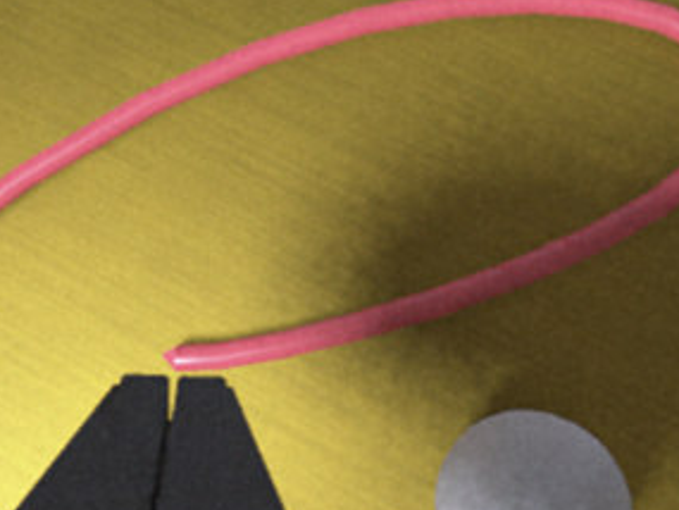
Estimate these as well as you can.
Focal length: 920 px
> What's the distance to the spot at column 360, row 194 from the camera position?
23.1 centimeters
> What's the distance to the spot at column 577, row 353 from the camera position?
22.7 centimeters
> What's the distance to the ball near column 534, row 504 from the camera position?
18.6 centimeters
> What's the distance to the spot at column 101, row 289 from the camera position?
23.0 centimeters
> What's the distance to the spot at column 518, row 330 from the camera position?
22.8 centimeters
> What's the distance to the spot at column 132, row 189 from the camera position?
23.2 centimeters
